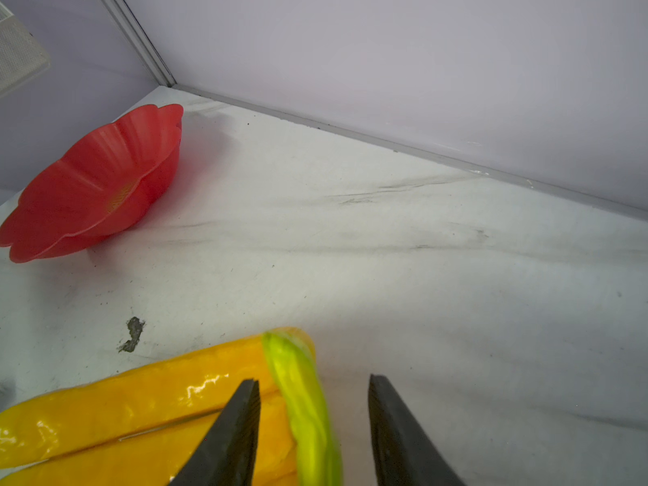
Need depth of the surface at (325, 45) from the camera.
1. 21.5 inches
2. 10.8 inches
2.

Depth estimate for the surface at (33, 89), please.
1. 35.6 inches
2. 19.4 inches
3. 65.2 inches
2.

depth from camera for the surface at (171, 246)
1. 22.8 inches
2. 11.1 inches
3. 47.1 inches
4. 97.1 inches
2.

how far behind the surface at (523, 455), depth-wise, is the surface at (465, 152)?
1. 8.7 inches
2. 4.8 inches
2.

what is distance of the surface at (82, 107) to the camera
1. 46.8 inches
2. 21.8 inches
2.

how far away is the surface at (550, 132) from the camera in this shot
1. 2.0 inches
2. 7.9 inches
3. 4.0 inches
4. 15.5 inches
2.

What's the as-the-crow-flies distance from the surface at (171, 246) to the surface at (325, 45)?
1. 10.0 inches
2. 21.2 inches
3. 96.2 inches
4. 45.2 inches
1.

